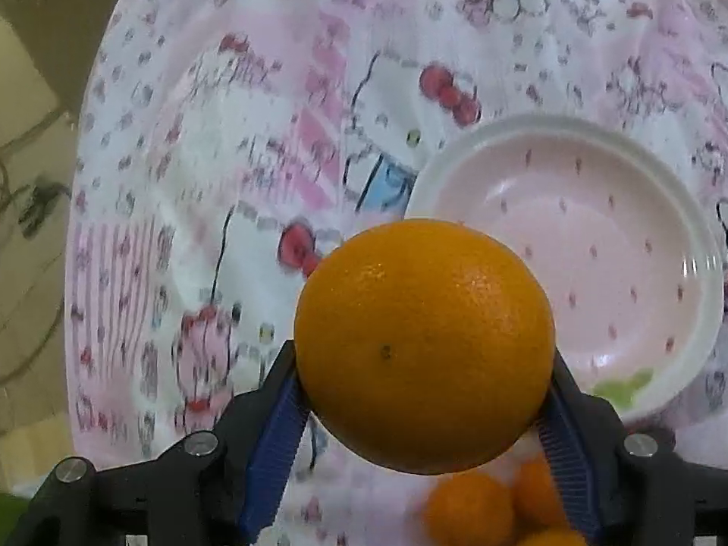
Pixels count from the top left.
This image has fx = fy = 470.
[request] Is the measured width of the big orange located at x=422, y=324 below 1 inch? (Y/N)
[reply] N.
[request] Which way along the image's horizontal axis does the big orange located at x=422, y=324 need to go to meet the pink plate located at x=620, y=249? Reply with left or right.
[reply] Right.
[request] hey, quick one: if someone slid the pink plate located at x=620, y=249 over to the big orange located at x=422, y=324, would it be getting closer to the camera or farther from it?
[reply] Closer.
